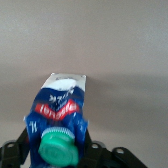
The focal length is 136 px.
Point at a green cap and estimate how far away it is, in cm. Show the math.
Location: (58, 148)
Edge pixels: (38, 149), (77, 149)
Size in the image = 77 - 38 = 39 px
Actual size ≈ 3.2 cm
Depth = focal length * actual size / size in the image = 136 * 3.2 / 39 = 11.2 cm
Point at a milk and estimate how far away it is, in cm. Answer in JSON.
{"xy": [58, 111], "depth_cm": 12.6}
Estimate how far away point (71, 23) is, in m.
0.269
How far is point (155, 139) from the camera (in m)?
0.302
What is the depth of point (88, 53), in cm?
27.8
